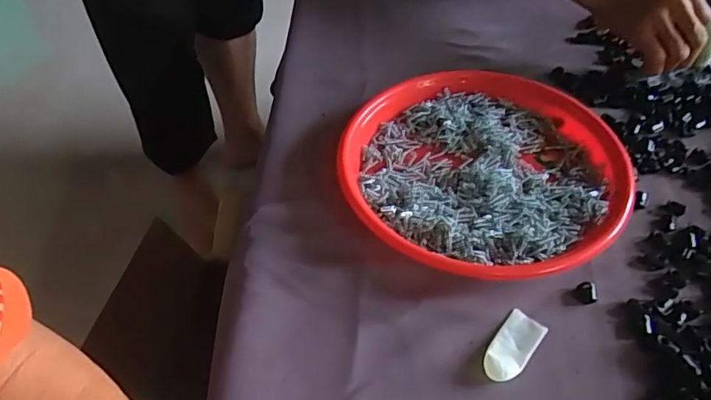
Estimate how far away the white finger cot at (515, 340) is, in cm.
35.9
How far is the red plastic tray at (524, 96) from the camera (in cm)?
45.5
